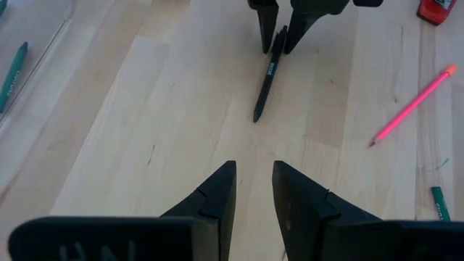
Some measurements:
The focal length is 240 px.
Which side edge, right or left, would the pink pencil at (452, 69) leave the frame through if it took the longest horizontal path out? Left
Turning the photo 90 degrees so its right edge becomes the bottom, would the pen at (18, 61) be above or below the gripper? Above
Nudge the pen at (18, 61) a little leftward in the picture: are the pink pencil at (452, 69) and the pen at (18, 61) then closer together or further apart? Further apart
